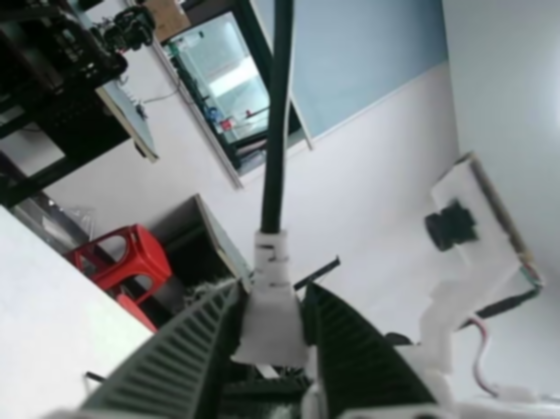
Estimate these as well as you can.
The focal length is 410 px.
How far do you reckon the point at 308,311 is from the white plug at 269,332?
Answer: 1.2 cm or so.
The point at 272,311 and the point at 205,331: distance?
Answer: Roughly 2.4 cm.
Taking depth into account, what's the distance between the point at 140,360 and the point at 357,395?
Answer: Best guess: 4.6 cm.
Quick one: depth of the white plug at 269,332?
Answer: 11.6 cm, roughly.
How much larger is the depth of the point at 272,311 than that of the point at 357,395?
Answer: Something like 3.2 cm.
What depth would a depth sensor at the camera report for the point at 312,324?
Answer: It's 11.2 cm away.
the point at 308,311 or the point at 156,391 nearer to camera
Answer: The point at 156,391 sits closer.
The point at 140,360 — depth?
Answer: Depth: 8.8 cm.
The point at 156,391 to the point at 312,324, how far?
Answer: Approximately 4.5 cm.
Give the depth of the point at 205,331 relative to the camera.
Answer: It's about 9.7 cm away.
